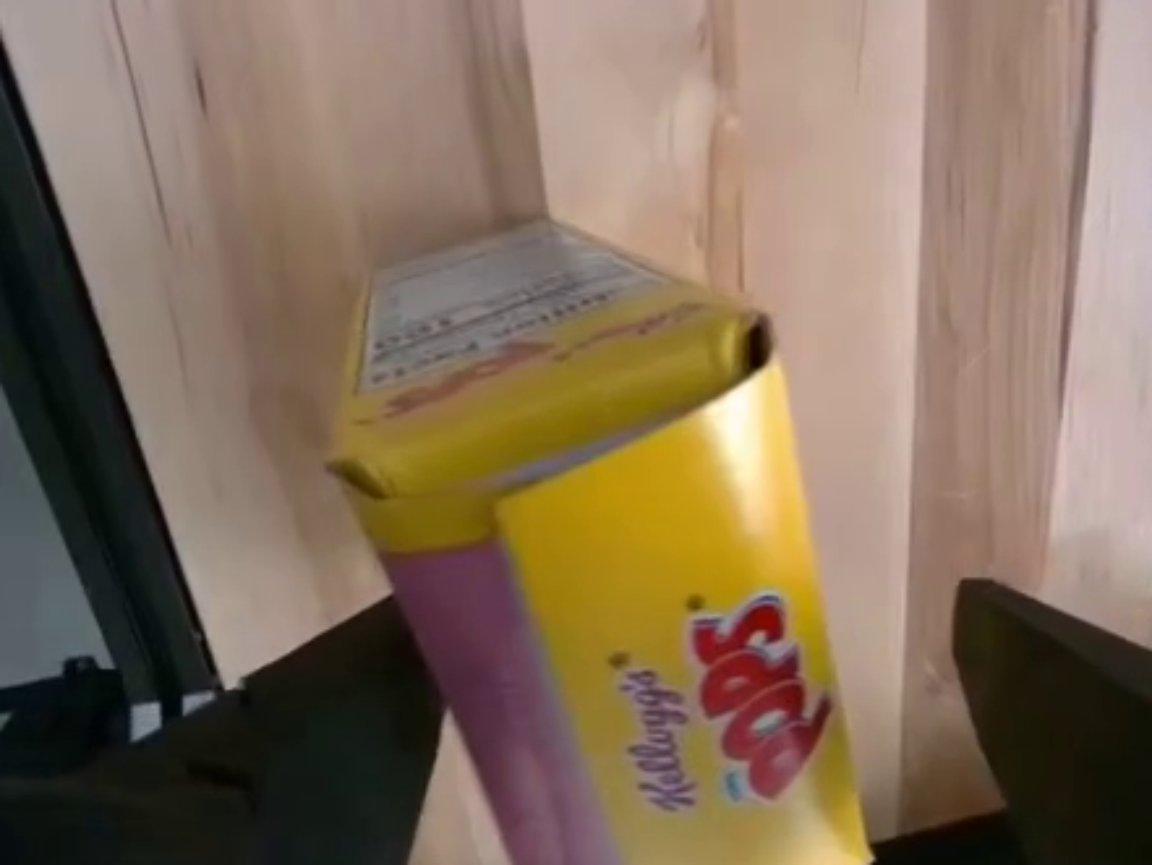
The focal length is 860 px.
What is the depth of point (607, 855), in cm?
7.9
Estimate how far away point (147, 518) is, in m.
0.183
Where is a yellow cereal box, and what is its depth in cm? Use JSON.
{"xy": [562, 461], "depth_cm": 6.5}
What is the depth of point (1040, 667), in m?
0.088
